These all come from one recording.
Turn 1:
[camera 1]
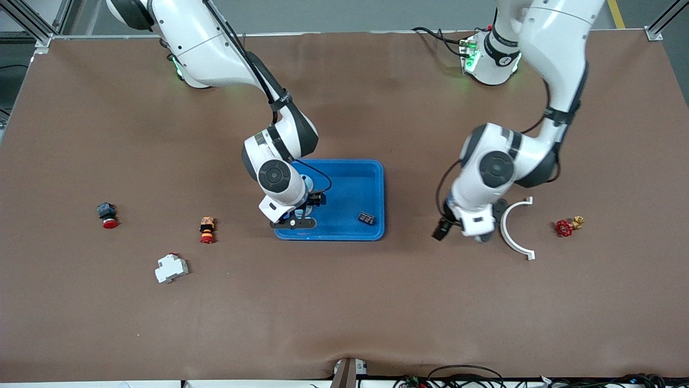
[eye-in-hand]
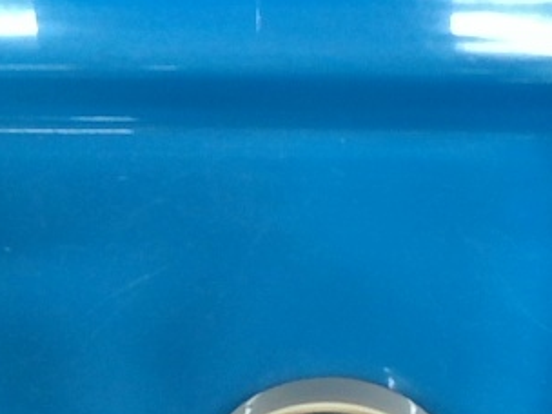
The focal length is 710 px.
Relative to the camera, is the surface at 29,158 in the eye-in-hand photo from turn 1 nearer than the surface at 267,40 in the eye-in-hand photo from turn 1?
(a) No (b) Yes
(a)
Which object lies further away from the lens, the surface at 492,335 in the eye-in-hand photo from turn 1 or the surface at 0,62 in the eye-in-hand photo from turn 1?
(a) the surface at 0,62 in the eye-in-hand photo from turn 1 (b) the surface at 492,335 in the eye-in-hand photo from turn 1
(b)
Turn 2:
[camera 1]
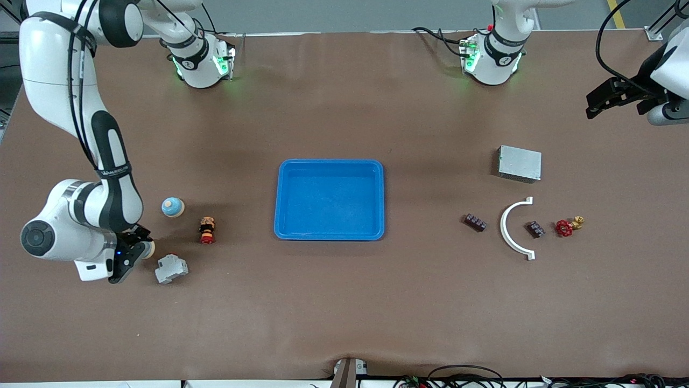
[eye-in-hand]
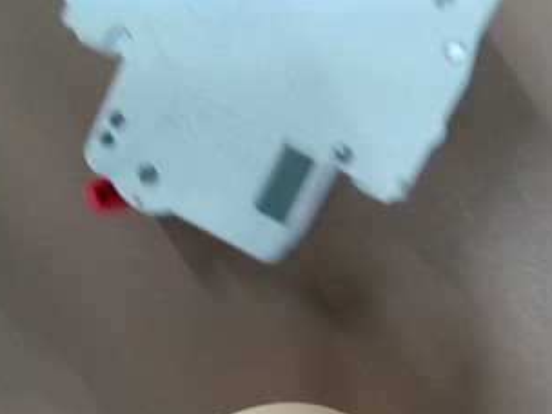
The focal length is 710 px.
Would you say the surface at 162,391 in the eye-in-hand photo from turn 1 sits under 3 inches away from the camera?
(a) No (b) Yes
(a)
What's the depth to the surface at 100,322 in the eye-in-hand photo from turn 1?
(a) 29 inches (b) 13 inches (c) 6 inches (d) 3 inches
(c)
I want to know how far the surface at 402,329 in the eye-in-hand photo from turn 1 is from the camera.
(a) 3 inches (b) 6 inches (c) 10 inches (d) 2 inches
(b)
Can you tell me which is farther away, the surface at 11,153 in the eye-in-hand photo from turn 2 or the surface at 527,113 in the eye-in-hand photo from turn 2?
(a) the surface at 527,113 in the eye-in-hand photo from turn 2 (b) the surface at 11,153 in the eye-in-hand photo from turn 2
(b)
